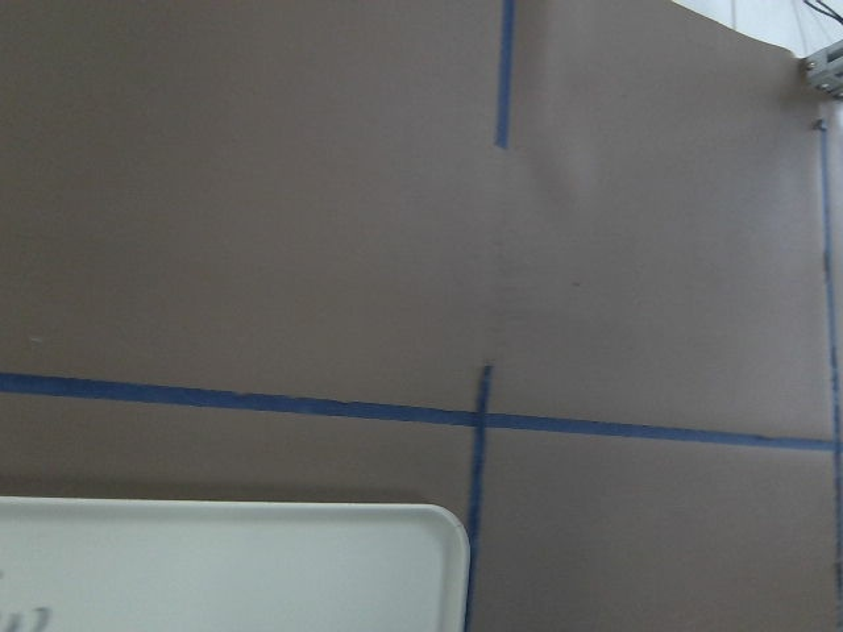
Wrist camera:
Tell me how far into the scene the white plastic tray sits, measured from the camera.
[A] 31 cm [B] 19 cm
A

